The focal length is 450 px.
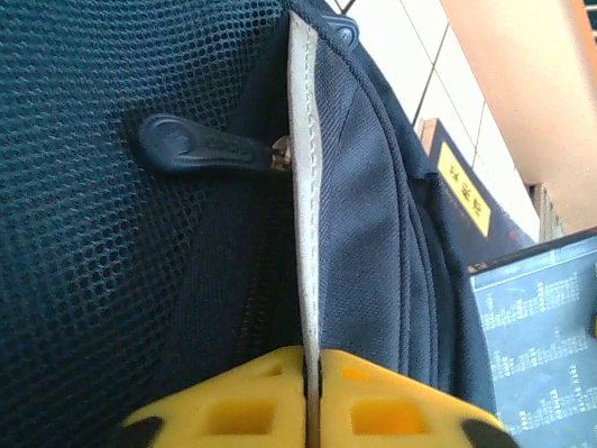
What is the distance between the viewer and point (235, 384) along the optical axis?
7.5cm

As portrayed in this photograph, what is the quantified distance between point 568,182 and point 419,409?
67.9 centimetres

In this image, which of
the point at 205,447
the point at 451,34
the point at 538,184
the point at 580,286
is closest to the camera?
the point at 205,447

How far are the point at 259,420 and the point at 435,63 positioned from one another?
0.40m

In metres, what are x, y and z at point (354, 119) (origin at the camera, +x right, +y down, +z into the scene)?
(0.017, -0.032, 0.137)

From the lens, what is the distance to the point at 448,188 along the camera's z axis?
342 millimetres

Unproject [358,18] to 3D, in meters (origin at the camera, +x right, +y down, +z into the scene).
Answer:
(0.042, -0.142, 0.301)

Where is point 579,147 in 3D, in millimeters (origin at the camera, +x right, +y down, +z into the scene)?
(380, -103, 586)

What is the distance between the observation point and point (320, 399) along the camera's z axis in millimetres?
72

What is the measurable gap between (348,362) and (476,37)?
54.9 centimetres

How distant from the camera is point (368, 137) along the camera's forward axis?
142 millimetres

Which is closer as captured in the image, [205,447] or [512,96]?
[205,447]

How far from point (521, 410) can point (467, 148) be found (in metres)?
0.26

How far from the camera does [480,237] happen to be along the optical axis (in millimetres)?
373

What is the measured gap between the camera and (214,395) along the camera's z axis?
7.2cm

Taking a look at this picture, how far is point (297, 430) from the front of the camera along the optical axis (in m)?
0.06

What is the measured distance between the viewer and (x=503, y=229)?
41.1cm

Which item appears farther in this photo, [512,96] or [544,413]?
[512,96]

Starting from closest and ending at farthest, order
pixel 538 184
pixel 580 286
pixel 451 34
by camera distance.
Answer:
pixel 580 286 → pixel 451 34 → pixel 538 184

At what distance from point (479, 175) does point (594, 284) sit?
220 millimetres

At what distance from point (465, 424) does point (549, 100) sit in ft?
1.98

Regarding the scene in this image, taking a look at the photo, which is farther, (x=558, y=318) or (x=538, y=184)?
(x=538, y=184)

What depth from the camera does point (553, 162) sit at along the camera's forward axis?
615 mm
